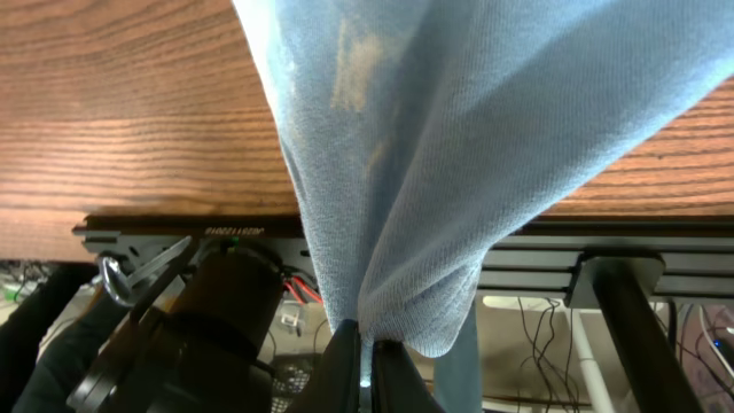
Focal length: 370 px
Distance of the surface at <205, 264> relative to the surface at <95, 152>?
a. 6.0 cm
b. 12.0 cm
b
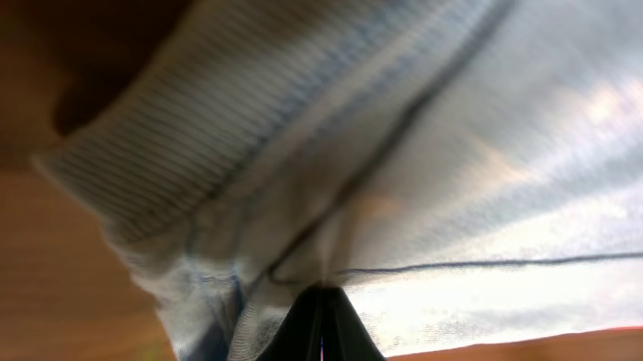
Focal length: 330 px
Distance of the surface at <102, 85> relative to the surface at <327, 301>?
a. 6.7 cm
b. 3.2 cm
a
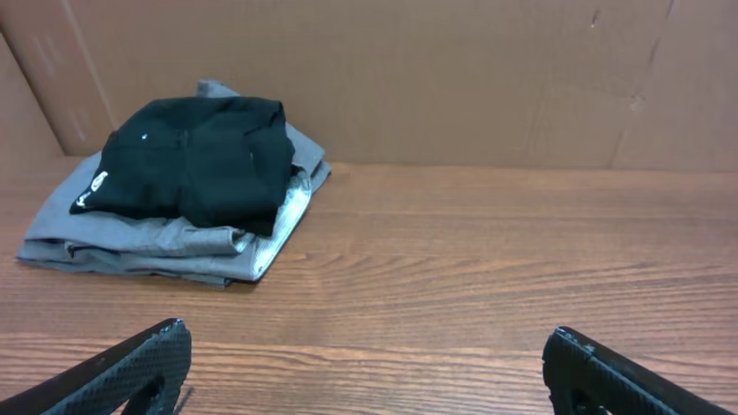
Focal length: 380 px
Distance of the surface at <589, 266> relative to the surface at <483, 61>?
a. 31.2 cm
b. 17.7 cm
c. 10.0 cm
a
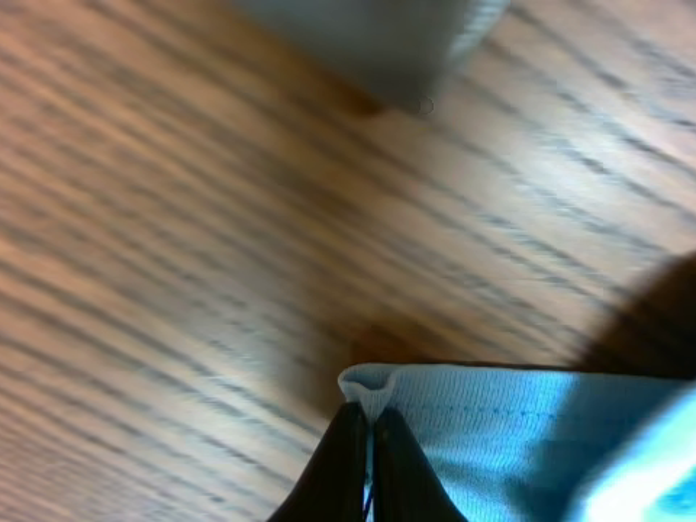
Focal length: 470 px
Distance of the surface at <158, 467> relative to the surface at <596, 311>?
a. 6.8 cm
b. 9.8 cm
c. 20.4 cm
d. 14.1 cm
b
